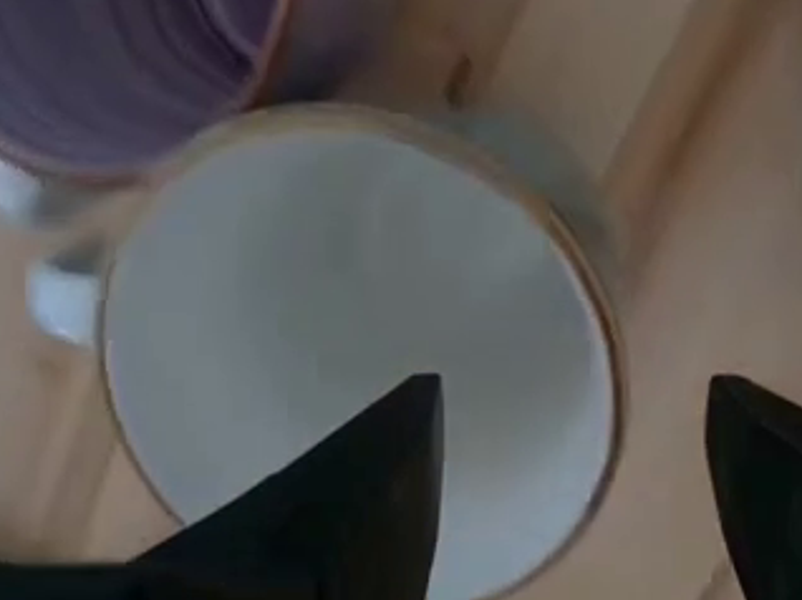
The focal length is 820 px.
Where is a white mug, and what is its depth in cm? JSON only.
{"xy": [361, 245], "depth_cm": 13.1}
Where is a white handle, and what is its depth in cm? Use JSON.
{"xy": [64, 278], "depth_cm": 16.5}
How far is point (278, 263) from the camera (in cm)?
13.3
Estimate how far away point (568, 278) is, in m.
0.12
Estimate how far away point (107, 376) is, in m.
0.14
